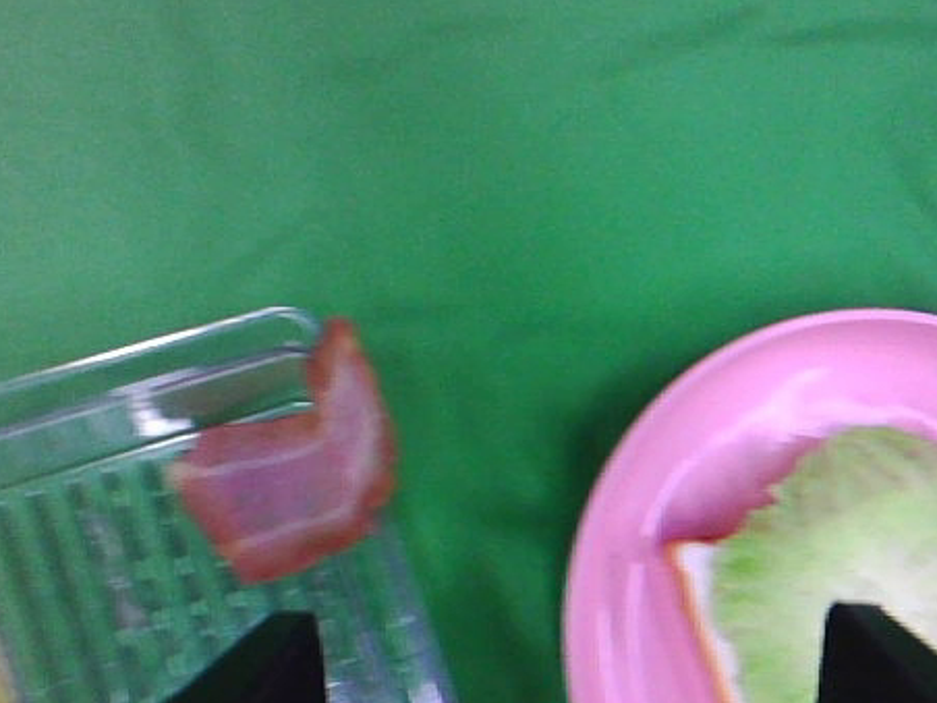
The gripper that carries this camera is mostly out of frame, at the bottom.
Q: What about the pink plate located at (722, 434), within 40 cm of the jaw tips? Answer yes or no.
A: yes
